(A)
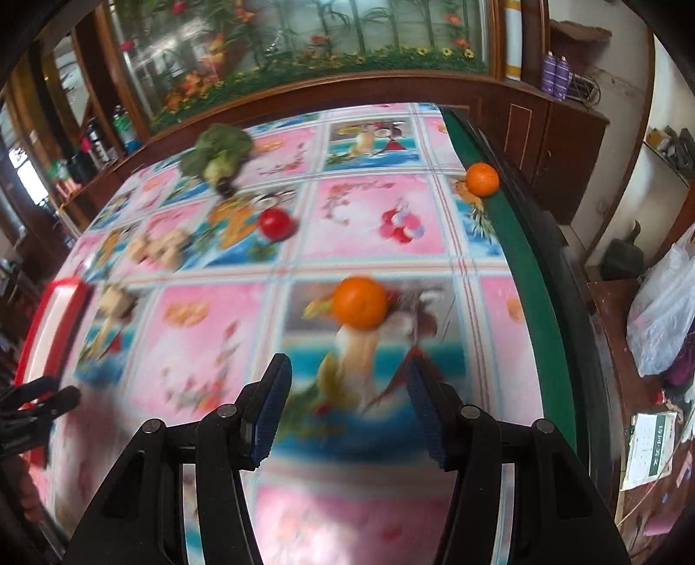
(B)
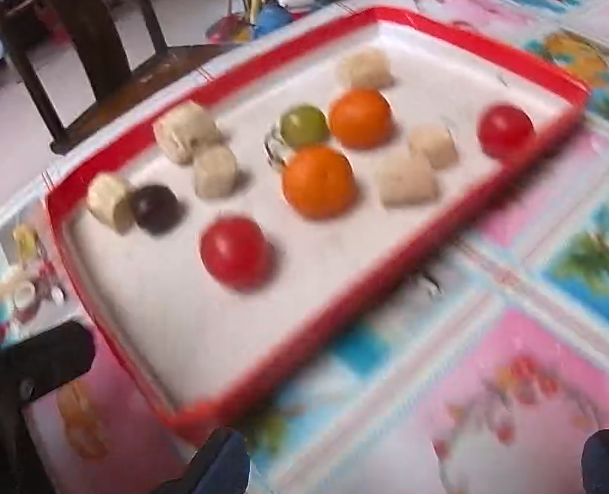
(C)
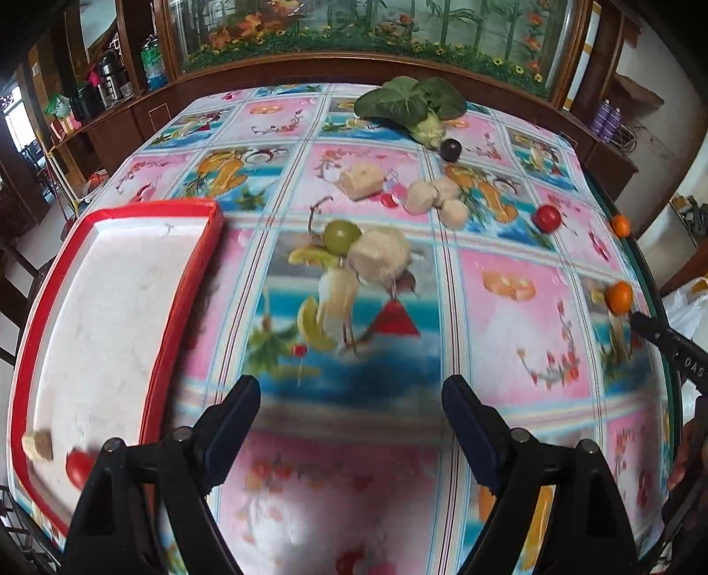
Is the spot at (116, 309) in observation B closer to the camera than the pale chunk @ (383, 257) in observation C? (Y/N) N
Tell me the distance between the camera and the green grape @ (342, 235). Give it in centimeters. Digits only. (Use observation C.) 17.9
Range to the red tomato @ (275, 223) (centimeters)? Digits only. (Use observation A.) 22.2
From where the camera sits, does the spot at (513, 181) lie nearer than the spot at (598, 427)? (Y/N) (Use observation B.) N
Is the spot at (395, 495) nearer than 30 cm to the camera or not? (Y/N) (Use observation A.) Y
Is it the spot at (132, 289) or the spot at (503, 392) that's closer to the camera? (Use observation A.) spot at (503, 392)
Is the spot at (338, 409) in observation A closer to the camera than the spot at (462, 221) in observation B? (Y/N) Y
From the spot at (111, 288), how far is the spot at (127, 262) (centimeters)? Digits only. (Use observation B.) 1.8
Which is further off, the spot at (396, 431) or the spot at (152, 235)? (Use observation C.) spot at (152, 235)
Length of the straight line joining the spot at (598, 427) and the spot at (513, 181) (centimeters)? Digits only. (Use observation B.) 14.1
